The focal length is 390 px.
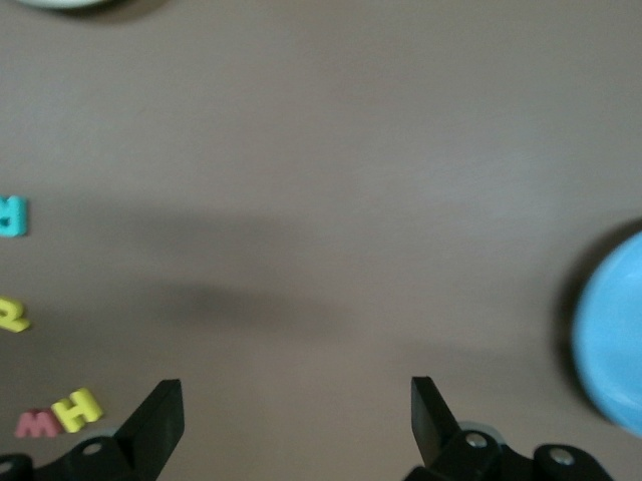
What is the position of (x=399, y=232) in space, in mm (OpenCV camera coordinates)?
(67, -8, 337)

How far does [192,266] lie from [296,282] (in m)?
0.093

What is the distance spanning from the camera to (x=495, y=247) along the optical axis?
0.337 meters

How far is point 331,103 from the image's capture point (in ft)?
1.079

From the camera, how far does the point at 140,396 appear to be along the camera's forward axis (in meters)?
0.353

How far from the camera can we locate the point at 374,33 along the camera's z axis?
1.063 ft

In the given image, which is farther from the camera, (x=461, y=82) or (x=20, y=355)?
(x=20, y=355)

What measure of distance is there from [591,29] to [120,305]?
1.539 feet

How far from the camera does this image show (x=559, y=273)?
33.8 cm

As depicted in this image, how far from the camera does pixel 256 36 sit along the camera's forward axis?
325mm

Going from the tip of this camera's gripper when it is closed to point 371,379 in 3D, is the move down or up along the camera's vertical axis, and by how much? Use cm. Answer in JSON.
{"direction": "down", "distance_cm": 6.4}

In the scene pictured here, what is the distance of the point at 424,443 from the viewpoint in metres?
0.129

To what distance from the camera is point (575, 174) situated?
33.1 cm

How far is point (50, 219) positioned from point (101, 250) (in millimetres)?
52

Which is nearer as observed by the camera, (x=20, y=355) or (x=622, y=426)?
(x=622, y=426)

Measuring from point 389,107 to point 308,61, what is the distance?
0.079 metres

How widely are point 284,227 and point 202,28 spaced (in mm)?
182

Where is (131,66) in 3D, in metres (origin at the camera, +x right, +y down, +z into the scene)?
(-0.163, -0.150, 0.328)

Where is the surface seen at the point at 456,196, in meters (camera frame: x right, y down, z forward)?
(0.116, -0.039, 0.334)

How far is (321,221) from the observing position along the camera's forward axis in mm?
337

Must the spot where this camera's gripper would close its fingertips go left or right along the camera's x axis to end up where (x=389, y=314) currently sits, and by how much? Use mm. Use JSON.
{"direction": "right", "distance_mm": 70}

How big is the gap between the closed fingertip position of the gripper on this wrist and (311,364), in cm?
19.1

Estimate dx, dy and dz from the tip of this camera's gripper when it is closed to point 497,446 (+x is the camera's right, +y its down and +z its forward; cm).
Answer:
(5.7, -0.6, -6.2)

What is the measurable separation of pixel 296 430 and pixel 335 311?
11.8 centimetres
